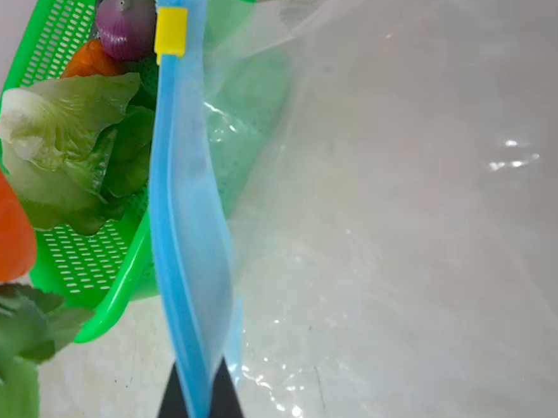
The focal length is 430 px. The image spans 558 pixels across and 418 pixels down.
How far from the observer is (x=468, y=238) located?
235 millimetres

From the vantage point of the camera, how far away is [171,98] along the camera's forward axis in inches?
3.30

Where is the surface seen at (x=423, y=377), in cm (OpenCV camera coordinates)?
(6.6, 7.4, 24.0)

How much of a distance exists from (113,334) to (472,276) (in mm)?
306

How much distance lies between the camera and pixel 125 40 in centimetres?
38.1

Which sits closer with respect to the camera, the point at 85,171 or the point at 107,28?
the point at 85,171

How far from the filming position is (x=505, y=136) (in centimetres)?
23.1

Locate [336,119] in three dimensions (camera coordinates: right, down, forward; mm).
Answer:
(36, -57, 287)

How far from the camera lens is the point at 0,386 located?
0.386 feet

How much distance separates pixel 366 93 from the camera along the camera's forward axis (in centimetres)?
27.8

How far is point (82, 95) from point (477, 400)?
0.329 m

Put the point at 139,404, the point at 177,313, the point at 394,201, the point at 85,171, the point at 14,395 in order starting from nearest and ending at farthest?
the point at 177,313 → the point at 14,395 → the point at 394,201 → the point at 85,171 → the point at 139,404

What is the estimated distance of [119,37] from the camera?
380 mm

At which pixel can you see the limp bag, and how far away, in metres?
[530, 167], 0.223 metres

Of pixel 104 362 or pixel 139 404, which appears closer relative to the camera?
pixel 139 404

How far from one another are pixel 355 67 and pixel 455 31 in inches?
2.35

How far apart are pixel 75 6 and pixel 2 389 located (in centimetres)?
46.6

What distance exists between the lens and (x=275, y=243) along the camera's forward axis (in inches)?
11.95
